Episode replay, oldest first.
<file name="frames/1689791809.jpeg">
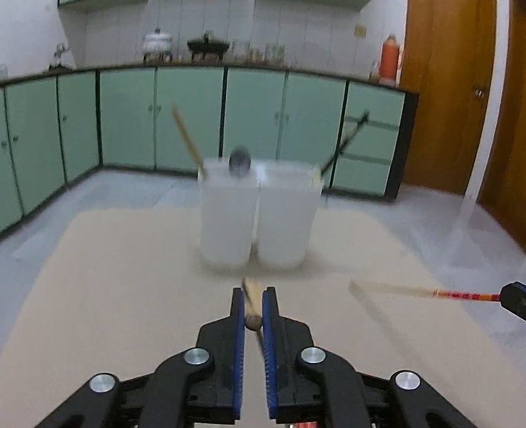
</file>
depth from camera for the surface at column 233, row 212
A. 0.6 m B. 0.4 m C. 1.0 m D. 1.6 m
B
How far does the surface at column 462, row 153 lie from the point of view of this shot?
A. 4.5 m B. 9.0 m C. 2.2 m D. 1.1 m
C
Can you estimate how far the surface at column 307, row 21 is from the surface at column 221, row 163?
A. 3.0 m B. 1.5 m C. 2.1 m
C
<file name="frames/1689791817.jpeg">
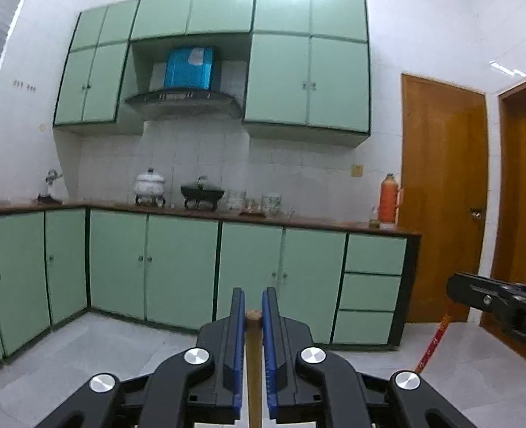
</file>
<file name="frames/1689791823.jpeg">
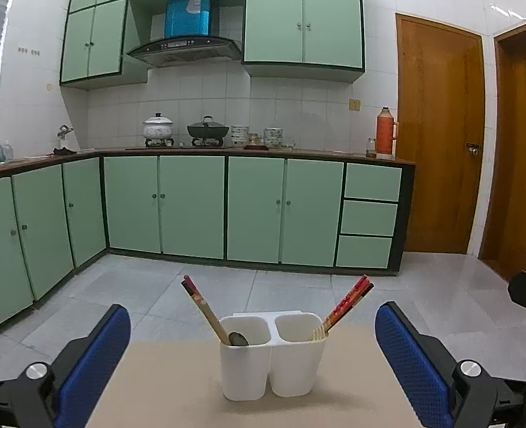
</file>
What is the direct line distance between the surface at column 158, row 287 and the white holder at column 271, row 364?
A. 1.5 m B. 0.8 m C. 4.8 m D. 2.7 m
A
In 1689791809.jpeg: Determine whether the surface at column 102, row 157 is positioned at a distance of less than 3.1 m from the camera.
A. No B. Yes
B
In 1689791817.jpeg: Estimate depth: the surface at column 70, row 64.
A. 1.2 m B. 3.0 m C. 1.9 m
C
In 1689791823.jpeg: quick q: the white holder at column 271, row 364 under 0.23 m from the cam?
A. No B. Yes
A
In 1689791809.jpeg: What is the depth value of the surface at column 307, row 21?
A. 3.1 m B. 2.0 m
B
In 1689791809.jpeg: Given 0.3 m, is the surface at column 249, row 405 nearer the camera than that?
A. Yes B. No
A
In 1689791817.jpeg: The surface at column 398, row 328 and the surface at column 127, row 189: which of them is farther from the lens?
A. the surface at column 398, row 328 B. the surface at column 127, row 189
B
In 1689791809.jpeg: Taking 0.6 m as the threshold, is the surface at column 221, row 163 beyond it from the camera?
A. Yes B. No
B
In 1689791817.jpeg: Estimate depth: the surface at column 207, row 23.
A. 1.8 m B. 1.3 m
A
